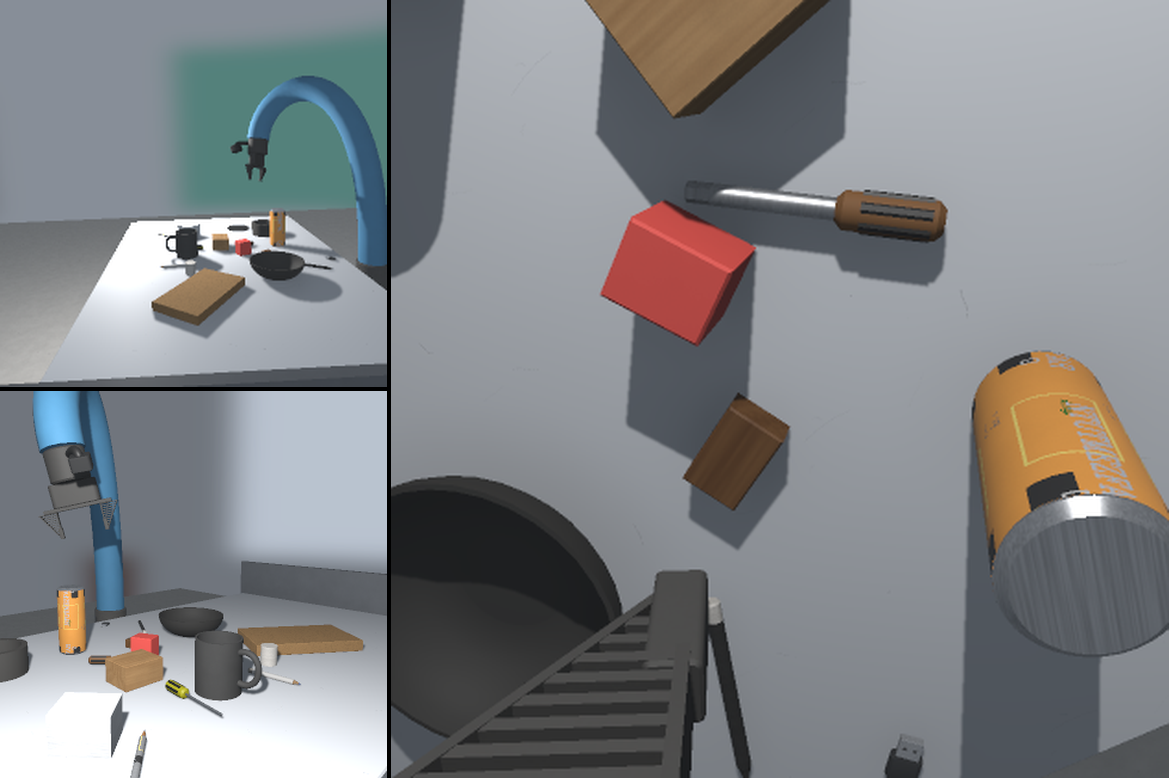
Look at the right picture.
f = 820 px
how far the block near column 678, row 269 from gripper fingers 21.6 centimeters
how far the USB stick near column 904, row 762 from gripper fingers 35.1 centimeters
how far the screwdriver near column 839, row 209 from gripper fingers 22.9 centimeters
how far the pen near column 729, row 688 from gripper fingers 33.8 centimeters
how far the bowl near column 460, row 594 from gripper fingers 38.8 centimeters
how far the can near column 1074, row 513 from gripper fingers 12.0 centimeters
